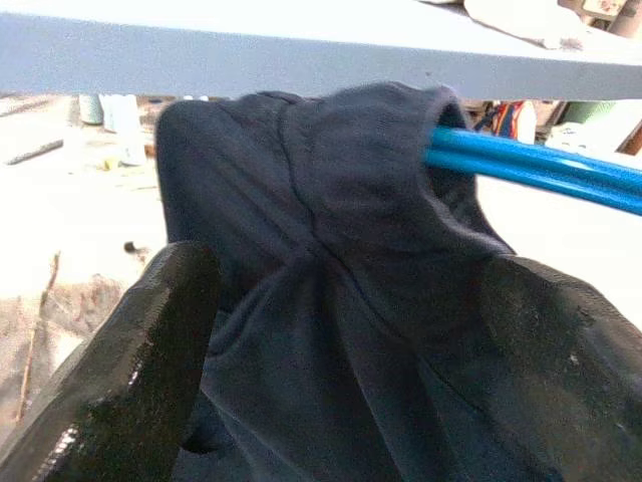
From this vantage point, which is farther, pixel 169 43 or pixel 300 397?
pixel 169 43

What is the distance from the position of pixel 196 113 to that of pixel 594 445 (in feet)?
0.380

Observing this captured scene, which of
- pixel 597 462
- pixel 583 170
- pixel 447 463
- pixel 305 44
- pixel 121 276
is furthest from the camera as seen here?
pixel 121 276

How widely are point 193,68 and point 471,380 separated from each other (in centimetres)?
22.8

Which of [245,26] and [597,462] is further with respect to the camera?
[245,26]

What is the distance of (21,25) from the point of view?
19.7cm

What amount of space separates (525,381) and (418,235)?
0.037 meters

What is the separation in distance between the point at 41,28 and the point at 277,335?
0.660ft

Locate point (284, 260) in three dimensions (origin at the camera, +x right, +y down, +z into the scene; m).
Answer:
(-0.011, 0.005, 0.109)

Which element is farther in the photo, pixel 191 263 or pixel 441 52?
pixel 441 52

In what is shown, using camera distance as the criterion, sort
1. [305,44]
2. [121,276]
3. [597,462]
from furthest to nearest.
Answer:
[121,276] > [305,44] > [597,462]

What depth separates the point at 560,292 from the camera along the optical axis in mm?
75

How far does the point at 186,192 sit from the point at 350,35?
200 millimetres

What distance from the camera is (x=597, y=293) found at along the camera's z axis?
0.074 meters

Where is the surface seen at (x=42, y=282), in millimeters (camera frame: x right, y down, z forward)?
(-691, 101, 987)

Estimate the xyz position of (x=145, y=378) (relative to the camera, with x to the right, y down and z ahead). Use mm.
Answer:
(-27, 20, 61)

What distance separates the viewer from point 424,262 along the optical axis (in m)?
0.095

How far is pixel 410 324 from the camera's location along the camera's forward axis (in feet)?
0.333

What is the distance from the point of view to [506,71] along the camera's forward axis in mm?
354

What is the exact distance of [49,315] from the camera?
3.039 feet

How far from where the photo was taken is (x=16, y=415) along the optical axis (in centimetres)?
76.6

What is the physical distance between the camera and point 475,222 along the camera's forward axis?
0.100m
